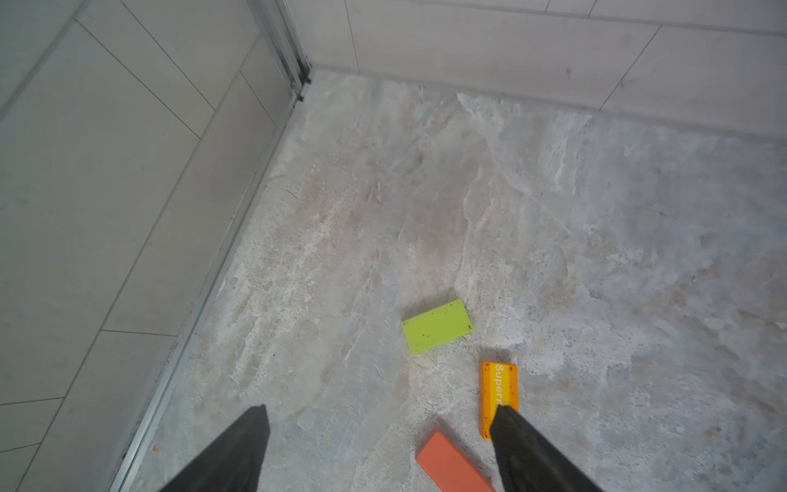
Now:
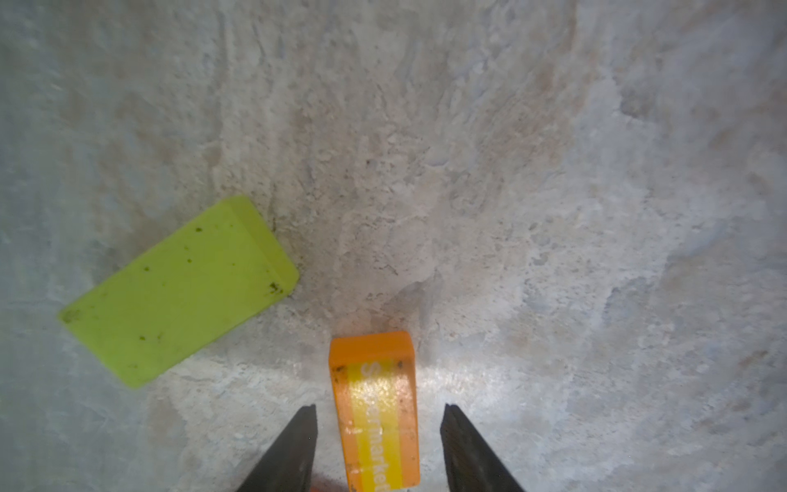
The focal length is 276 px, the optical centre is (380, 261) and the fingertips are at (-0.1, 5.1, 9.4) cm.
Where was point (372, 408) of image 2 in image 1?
[498, 388]
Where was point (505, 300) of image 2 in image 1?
[555, 360]
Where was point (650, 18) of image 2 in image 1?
[592, 271]
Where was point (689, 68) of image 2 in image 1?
[612, 286]
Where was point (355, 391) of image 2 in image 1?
[492, 376]
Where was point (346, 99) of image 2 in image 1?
[494, 279]
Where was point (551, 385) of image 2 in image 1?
[587, 415]
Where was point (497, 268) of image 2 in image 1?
[550, 345]
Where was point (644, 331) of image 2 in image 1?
[633, 394]
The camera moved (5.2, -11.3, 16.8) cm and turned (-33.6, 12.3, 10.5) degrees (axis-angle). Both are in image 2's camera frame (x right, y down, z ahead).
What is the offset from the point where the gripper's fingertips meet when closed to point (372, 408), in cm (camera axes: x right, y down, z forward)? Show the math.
Match in image 1: (498, 388)
Lens distortion: small
Without the rotation = (498, 388) rotated by (33.6, -12.3, -10.5) degrees = (431, 200)
Disparity in y = 200 - 408 = -208 px
Pixels from centre = 200 - 261 = -61 px
Depth = (focal length × move down - pixels from centre × move ahead) / disparity = (276 × (-11.3) - (-61) × 16.8) / (-208) = (-3118.8 - (-1024.8)) / (-208) = -2094 / (-208) = 10.1 cm
Right of the camera ≈ -0.3 cm
Down from the camera ≈ 5.0 cm
From the fingertips = (right, down, depth) - fingertips = (-0.3, 5.0, 10.1) - (-0.1, 5.1, 9.4) = (-0.2, -0.1, 0.7) cm
If I closed now, would that point be between the fingertips? maybe
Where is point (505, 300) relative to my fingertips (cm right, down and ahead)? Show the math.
Match in image 1: (555, 360)
Lens distortion: small, but non-square pixels can throw off triangulation
Estimated depth ≈ 10.3 cm
Right of the camera = (x - centre x) × depth / focal length = (505 - 380) × 10.3 / 276 = 4.7 cm
Down from the camera = (y - centre y) × depth / focal length = (300 - 261) × 10.3 / 276 = 1.5 cm
From the fingertips = (right, down, depth) - fingertips = (4.7, 1.5, 10.3) - (-0.1, 5.1, 9.4) = (4.8, -3.6, 0.9) cm
If I closed now, would that point be between the fingertips? no
